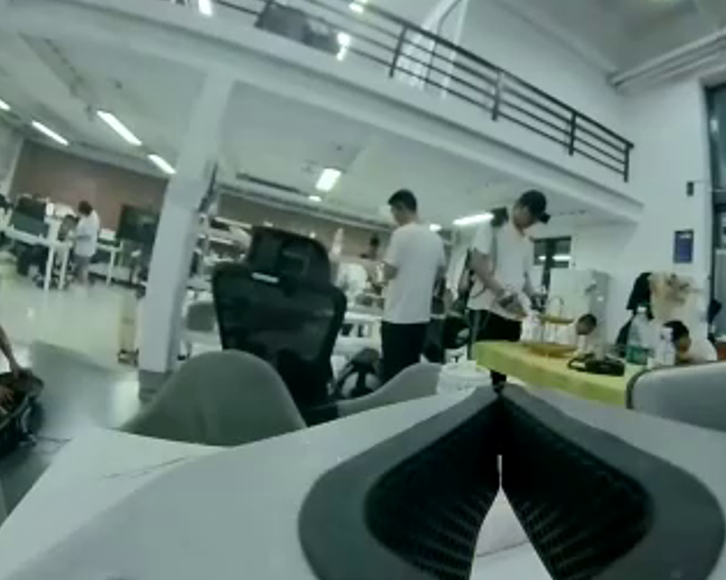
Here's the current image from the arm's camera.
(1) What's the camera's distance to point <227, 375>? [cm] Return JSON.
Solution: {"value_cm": 97.3}
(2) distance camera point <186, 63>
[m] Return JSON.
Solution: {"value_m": 2.518}
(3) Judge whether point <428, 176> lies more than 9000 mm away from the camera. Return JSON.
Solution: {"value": false}
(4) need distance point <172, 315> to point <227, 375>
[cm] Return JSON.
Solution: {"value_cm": 206.1}
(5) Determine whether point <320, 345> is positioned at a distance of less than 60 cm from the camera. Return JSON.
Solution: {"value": false}
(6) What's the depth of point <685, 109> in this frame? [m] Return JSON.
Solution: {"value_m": 3.023}
